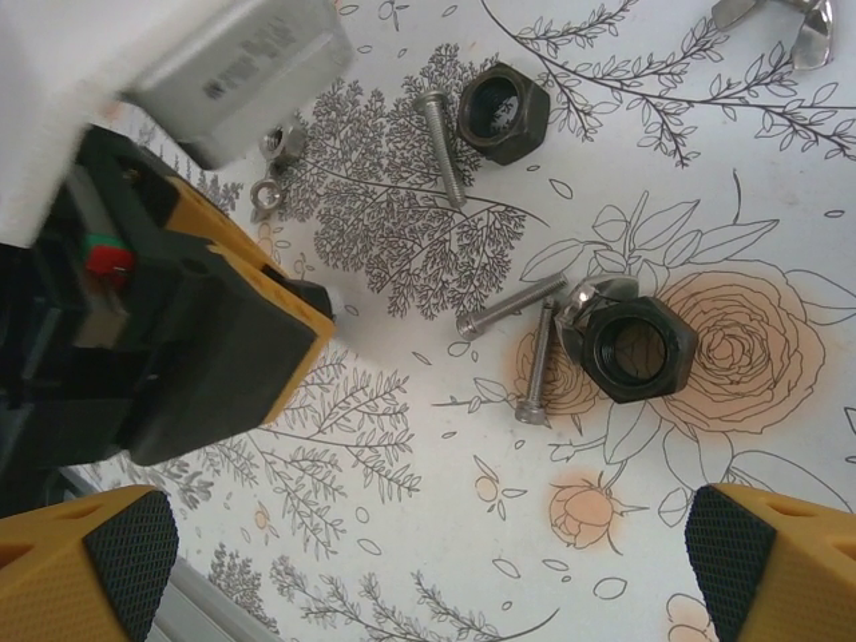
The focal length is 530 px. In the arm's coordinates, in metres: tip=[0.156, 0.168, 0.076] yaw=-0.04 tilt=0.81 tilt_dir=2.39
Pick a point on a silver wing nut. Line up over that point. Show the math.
Silver wing nut: at (809, 47)
Where the gripper would land: (577, 450)
Gap right in the image ≈ 0.054 m
Gap up in the image ≈ 0.092 m
Image right, in the arm's axes = (cos(yaw), sin(yaw)) = (cos(-0.04), sin(-0.04)) = (0.999, -0.040)
Image up, in the arm's axes = (-sin(yaw), cos(yaw)) = (0.040, 0.999)
Move = gap right × image right + gap up × image up = 0.054 × (0.999, -0.040) + 0.092 × (0.040, 0.999) = (0.058, 0.090) m
Target = tip + move = (0.156, 0.168) + (0.058, 0.090) = (0.214, 0.258) m
Distance to move = √(0.058² + 0.090²) = 0.107 m
Lined up to begin with (within 0.02 m)? 0.107 ≥ 0.02, so no
